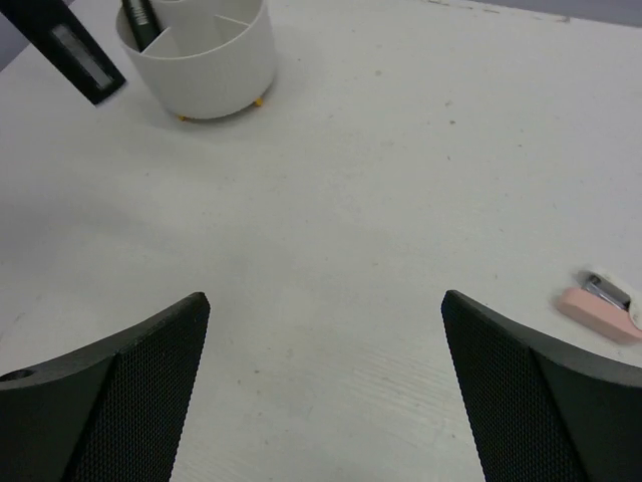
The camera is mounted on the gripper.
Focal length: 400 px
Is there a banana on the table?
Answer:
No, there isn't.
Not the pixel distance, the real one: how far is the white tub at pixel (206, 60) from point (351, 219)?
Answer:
About 19.5 centimetres.
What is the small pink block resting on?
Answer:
The pink block is resting on the white tabletop.
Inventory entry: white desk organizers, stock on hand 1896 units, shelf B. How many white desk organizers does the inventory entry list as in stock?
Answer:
The entry lists 1896 units in stock.
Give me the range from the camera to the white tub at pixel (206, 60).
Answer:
Maybe 35.5 centimetres.
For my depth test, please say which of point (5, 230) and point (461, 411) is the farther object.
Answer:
Point (5, 230) is farther.
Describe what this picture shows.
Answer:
A pale tabletop is seen between two dark gripper fingers, with a white divided container at the upper left and a small pink block beside a small grey item at the right.
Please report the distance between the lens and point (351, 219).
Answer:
Its depth is about 37.1 centimetres.
